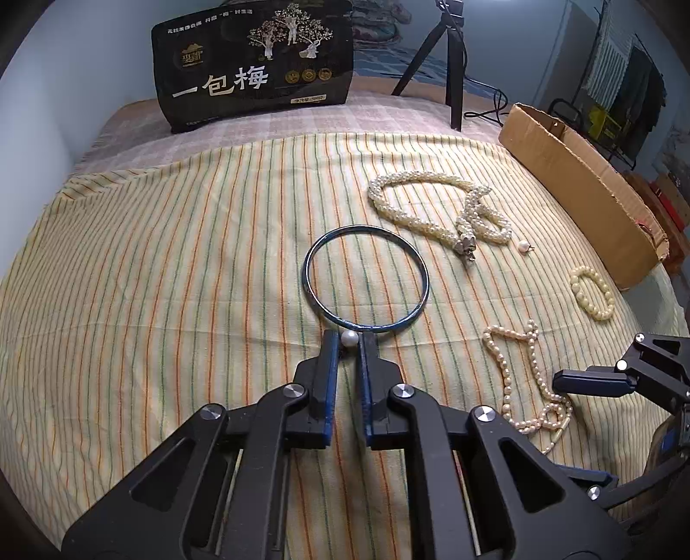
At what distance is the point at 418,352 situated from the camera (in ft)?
0.402

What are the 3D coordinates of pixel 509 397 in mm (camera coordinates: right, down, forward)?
(86, 66, 109)

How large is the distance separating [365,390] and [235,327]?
0.071m

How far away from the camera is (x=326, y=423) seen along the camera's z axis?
0.069 metres

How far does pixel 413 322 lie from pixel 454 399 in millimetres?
46

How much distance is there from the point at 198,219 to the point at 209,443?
5.64 inches

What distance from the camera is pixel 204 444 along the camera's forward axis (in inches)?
2.00

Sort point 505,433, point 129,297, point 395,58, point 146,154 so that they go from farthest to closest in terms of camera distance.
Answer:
point 395,58, point 146,154, point 129,297, point 505,433

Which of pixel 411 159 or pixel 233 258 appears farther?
pixel 411 159

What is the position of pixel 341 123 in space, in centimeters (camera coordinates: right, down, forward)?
(-0.4, -15.9, 25.4)

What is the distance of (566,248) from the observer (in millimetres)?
179

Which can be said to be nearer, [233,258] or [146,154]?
[233,258]

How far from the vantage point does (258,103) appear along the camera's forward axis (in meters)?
0.253

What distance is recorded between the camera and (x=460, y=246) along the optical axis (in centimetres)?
15.9

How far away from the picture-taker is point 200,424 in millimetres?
58

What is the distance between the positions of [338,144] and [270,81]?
134 millimetres

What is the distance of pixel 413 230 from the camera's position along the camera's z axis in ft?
0.554

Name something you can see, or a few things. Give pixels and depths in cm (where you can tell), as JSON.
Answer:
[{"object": "thick braided pearl necklace", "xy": [440, 211]}, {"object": "small round white pearl stud", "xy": [348, 338], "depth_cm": 12.0}, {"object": "black printed package", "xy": [255, 60], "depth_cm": 21.5}, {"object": "black tripod", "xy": [453, 65], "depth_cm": 25.3}, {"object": "yellow striped bedspread", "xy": [173, 280], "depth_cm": 12.8}, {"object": "thin blue metal bangle", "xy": [367, 280]}]
